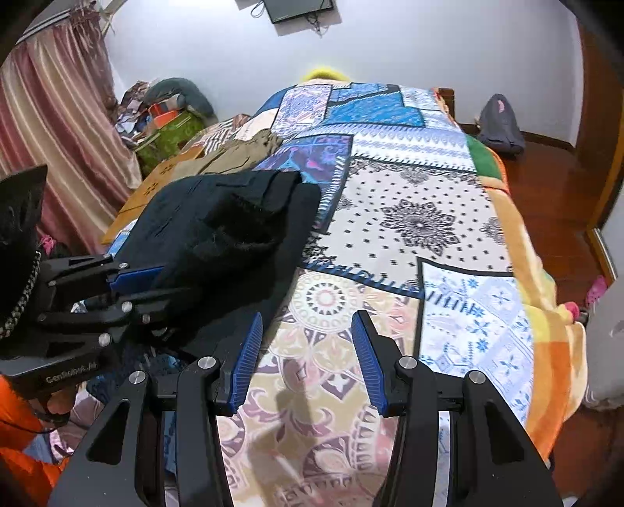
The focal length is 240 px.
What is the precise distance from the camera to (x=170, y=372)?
14.3cm

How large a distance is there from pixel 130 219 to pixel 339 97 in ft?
2.717

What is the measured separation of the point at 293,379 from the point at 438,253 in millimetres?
203

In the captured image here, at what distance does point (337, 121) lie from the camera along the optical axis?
1.466ft

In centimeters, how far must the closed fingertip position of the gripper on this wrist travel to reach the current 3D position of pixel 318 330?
4.1

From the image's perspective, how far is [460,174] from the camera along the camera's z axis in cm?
31.9

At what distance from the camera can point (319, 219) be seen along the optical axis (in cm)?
26.2

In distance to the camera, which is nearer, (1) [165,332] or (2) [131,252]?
(1) [165,332]

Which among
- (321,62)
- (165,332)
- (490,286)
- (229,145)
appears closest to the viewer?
(165,332)

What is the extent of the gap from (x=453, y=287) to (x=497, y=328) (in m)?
0.064

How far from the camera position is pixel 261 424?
0.400 feet

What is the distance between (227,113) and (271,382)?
76.41 inches

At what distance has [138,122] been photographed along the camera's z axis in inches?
52.13

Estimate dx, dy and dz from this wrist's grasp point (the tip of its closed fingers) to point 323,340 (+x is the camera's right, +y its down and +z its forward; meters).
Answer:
(0.012, 0.019, 0.033)

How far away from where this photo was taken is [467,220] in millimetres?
262

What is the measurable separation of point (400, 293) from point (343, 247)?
7.0 cm

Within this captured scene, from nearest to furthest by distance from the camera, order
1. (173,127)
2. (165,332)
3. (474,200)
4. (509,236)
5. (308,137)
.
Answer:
(165,332) < (509,236) < (474,200) < (308,137) < (173,127)

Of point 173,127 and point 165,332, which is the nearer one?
point 165,332

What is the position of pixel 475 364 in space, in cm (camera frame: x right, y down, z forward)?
(14.1, 8.7, 15.0)

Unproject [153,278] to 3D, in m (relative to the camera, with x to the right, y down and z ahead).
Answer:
(-0.106, 0.013, 0.145)

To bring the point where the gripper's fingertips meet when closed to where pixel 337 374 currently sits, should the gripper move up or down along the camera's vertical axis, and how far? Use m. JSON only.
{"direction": "down", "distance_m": 0.039}

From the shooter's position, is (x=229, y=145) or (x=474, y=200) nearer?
(x=474, y=200)

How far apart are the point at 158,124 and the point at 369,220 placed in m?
1.697

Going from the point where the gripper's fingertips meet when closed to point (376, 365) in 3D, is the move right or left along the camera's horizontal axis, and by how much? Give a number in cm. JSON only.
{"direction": "right", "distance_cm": 2.4}

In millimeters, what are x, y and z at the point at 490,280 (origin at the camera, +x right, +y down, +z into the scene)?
(200, 23, 205)

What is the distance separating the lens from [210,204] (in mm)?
162

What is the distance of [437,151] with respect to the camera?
0.351 meters
